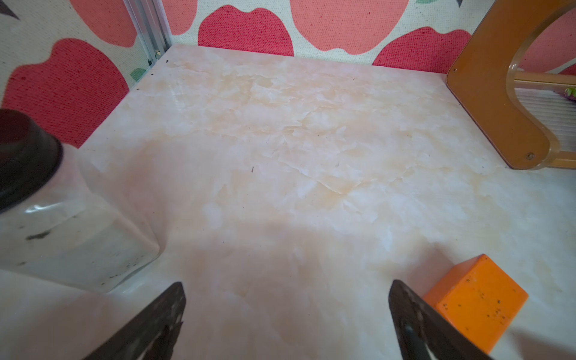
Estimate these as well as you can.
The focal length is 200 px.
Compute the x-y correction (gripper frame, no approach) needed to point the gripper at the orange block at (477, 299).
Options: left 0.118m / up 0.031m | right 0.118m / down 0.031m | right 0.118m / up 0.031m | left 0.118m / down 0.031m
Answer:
right 0.118m / down 0.031m
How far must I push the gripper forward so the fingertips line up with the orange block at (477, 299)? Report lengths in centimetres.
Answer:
1.6cm
